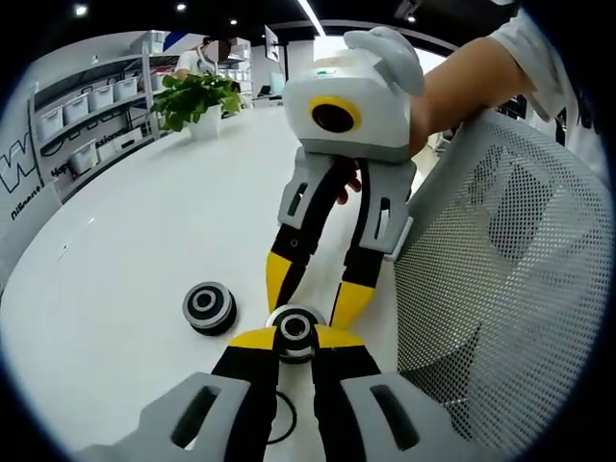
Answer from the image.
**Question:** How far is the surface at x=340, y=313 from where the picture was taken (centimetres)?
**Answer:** About 12.1 centimetres

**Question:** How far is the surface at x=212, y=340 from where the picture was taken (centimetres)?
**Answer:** About 13.2 centimetres

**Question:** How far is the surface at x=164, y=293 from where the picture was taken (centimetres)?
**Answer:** About 16.1 centimetres

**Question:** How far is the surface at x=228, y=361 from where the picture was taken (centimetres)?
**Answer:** About 7.2 centimetres

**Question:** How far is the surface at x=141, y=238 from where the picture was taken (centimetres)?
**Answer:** About 22.3 centimetres

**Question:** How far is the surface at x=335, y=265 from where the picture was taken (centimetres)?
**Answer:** About 19.2 centimetres

